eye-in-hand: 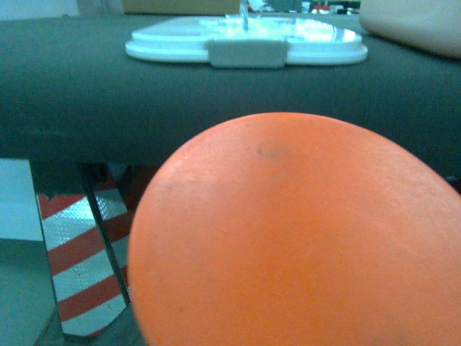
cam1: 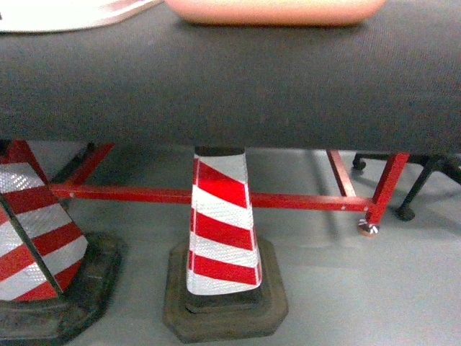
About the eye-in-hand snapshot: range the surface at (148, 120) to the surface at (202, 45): 7.4 centimetres
